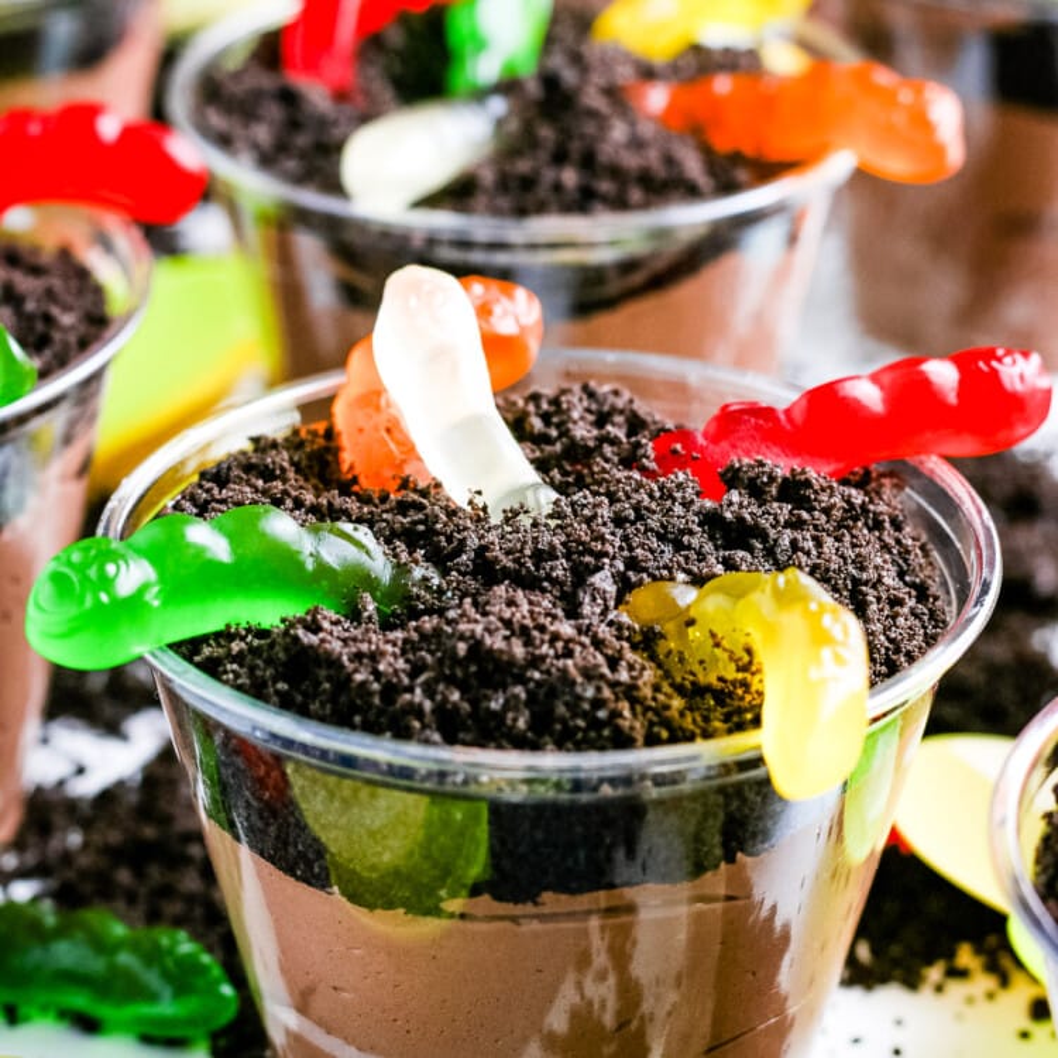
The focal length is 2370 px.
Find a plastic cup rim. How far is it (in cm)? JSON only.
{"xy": [536, 765], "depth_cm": 22.3}
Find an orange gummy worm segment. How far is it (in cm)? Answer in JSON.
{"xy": [818, 117], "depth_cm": 35.2}
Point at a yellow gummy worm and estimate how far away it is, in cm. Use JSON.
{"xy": [786, 659], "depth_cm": 22.2}
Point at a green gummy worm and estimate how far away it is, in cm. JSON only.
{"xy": [201, 581], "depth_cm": 23.5}
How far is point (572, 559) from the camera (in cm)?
24.8
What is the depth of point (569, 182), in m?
0.354
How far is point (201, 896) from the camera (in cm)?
31.0
